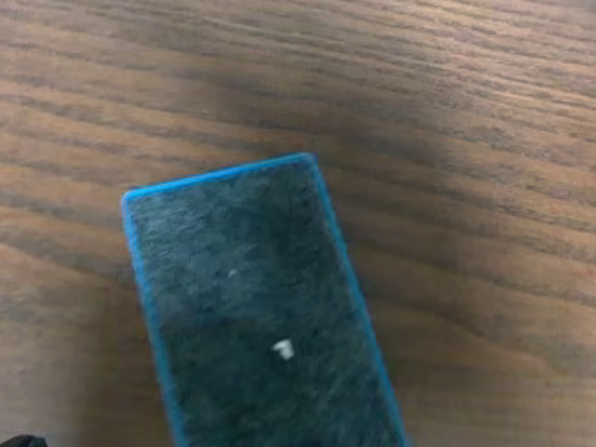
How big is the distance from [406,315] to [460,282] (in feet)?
0.069

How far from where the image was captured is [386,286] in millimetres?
179

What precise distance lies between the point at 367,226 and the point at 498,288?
45mm

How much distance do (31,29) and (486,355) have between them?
18.0cm

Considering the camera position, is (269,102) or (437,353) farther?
(269,102)

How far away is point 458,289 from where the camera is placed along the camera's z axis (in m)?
0.180

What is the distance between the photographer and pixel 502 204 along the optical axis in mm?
193

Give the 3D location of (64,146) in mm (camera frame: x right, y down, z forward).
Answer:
(-72, -24, 187)

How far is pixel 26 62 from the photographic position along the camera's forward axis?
0.647ft

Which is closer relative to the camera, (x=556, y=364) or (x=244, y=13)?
(x=556, y=364)

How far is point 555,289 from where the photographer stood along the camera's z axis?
7.20 inches

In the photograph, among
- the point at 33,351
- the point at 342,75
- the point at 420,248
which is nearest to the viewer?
the point at 33,351

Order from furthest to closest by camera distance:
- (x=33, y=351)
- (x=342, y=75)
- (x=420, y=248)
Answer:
(x=342, y=75)
(x=420, y=248)
(x=33, y=351)

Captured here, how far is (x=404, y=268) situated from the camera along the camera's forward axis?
18.2cm

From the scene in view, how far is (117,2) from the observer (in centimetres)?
20.8

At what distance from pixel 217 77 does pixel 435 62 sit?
7.6 centimetres

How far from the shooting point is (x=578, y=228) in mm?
192

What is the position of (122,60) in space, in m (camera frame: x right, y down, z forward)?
(-0.057, -0.053, 0.200)

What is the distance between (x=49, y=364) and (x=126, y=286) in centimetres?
2.9

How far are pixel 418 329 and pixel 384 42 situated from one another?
103 mm

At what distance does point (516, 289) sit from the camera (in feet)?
0.597

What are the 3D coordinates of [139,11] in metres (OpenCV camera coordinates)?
(-0.054, -0.072, 0.208)
